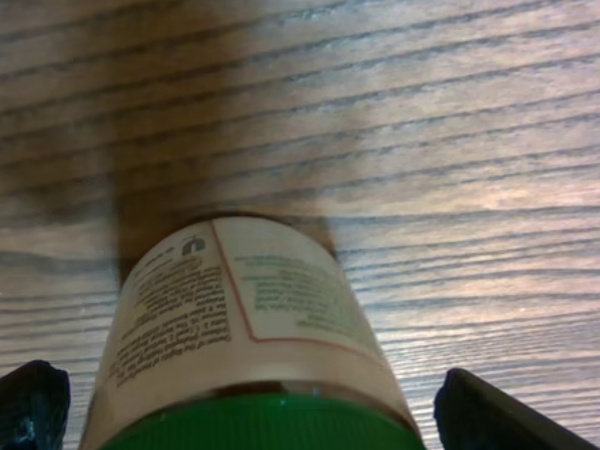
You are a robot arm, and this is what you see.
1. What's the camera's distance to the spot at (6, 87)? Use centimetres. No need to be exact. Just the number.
9
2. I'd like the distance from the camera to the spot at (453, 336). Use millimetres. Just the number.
153
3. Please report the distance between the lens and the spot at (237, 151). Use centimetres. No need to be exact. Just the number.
11
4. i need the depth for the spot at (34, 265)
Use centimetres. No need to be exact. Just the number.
11
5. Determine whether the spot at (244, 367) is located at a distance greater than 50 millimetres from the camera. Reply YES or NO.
YES
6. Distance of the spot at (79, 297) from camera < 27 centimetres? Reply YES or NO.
YES
